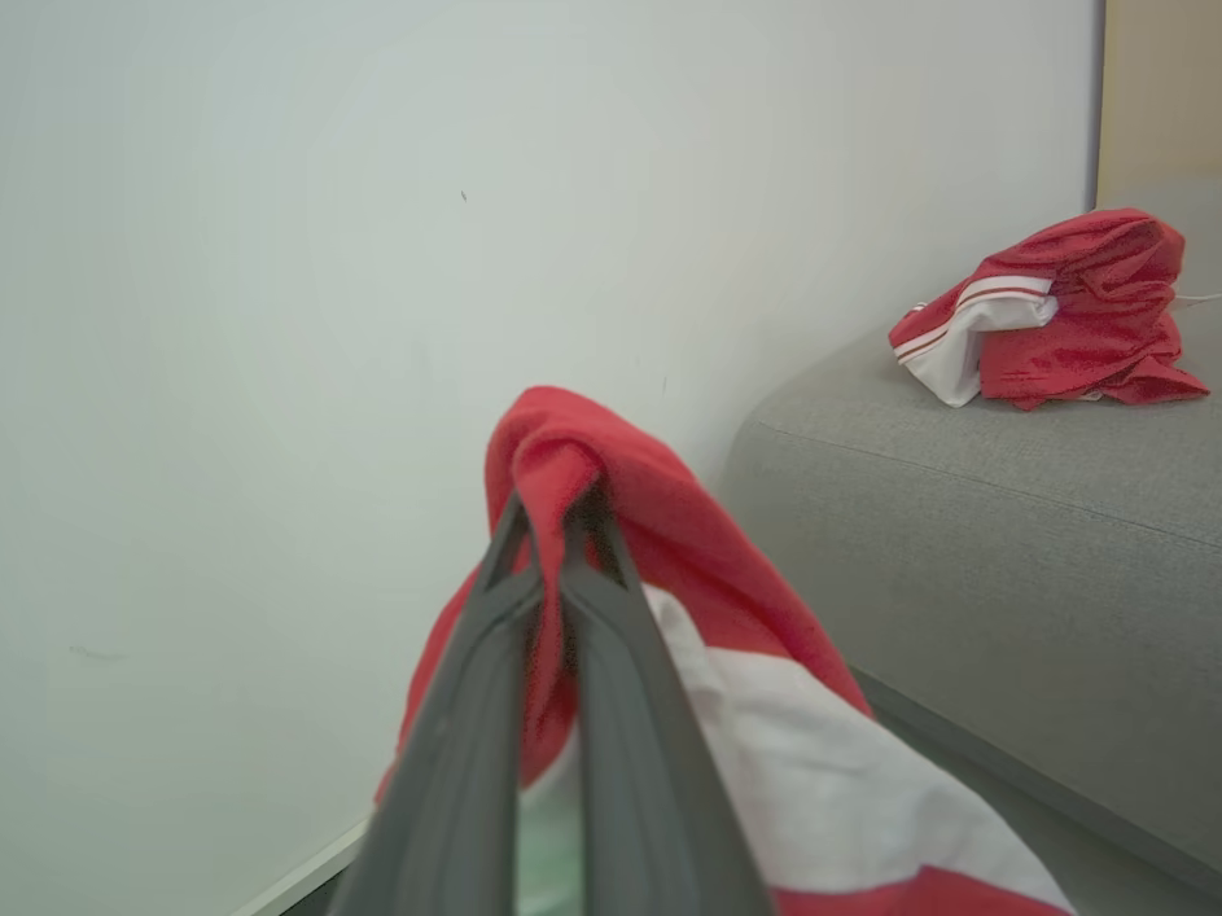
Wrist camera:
In this image, is the garment near <1099, 350> narrower than 0.06 metres?
no

In this picture, how far from the camera is the garment near <1099, 350>?
It's about 0.445 metres away.

What's the distance from my viewpoint to the grey seat?
About 0.407 metres from the camera.

